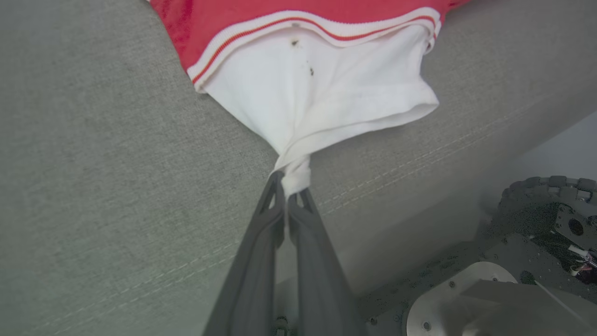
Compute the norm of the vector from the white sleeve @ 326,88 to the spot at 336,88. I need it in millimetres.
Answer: 6 millimetres
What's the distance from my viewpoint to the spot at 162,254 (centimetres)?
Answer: 13.1 centimetres
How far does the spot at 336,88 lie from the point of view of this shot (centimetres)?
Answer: 12.9 centimetres
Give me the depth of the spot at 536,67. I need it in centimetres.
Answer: 17.5 centimetres
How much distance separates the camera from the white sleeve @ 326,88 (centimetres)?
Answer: 13.0 centimetres
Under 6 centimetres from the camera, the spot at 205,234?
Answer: no
